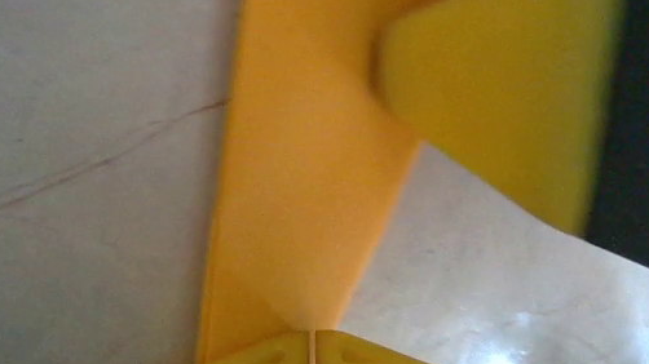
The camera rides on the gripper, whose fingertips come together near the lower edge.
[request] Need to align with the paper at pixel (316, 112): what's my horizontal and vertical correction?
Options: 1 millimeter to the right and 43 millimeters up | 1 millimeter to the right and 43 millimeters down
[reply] 1 millimeter to the right and 43 millimeters up
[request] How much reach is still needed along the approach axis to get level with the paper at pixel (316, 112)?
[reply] 12 millimeters
